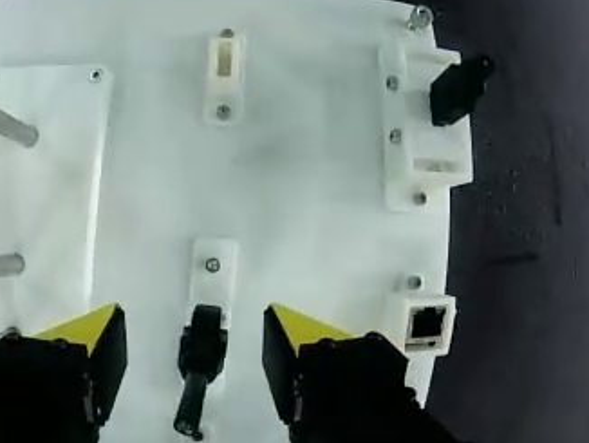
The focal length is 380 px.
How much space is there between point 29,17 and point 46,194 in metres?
0.086

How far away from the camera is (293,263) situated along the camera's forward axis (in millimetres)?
140

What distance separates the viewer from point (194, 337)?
100 mm

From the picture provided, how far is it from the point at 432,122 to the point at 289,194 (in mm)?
58

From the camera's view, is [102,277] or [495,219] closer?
[102,277]

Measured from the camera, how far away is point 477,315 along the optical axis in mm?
164

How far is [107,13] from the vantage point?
0.129 metres

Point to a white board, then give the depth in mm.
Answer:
(322, 167), 142 mm

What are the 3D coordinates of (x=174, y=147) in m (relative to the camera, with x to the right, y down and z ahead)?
(-0.044, -0.027, 0.133)

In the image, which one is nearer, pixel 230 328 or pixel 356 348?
pixel 356 348

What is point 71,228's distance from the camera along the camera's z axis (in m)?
0.121

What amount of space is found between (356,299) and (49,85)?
0.476 ft

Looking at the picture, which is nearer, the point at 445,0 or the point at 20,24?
the point at 20,24

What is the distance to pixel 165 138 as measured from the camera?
0.133 m

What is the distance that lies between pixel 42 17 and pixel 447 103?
169mm

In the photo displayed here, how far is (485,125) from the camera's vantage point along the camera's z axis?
0.166 metres

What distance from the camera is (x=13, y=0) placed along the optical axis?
0.396 ft

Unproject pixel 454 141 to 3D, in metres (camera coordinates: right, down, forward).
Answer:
(0.059, -0.027, 0.129)
